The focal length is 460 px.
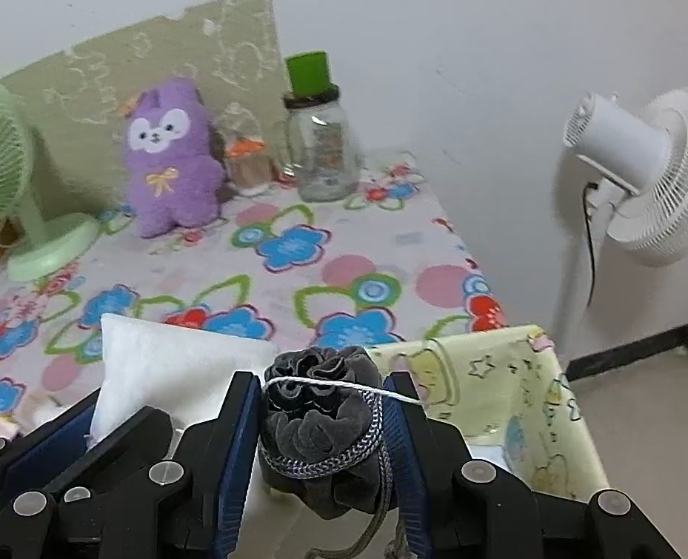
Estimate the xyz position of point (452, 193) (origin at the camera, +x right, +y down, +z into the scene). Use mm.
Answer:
(184, -144, 750)

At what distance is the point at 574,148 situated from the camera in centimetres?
58.0

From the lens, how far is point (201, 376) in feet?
0.488

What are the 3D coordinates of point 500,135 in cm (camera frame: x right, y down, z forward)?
(26.0, -23.5, 69.8)

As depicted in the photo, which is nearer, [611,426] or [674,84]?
[674,84]

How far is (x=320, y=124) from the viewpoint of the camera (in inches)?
20.60

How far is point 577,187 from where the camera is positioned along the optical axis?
0.766 metres

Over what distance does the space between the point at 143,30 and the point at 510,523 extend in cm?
70.1

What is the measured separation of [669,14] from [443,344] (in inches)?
32.42

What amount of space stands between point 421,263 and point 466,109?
0.357 m

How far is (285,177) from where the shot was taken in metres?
0.665

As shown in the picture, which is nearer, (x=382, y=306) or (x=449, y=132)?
(x=382, y=306)

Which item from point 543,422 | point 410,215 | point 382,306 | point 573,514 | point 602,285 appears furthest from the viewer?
point 602,285

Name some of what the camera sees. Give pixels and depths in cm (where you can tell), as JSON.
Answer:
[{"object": "yellow box", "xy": [539, 415], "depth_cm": 20.1}, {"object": "grey pouch", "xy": [321, 430], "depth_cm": 11.0}, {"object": "white thread", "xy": [346, 384]}]

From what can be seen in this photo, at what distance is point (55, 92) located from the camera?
56.9cm

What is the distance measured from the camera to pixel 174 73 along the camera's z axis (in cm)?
59.0

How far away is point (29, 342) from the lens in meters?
0.427

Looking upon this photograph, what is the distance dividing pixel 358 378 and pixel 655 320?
1262 mm
